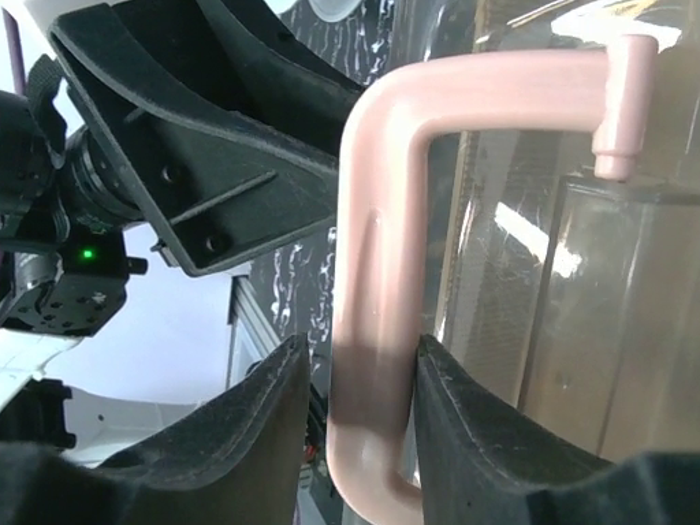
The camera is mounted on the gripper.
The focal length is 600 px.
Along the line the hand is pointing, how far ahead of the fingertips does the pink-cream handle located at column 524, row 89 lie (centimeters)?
2.0cm from the fingertips.
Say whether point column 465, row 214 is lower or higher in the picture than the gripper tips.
In the picture, point column 465, row 214 appears higher than the gripper tips.
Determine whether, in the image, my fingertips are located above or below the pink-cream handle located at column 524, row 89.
The fingertips appear below the pink-cream handle located at column 524, row 89 in the image.
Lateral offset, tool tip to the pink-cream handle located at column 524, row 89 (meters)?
Approximately 0.033m right.
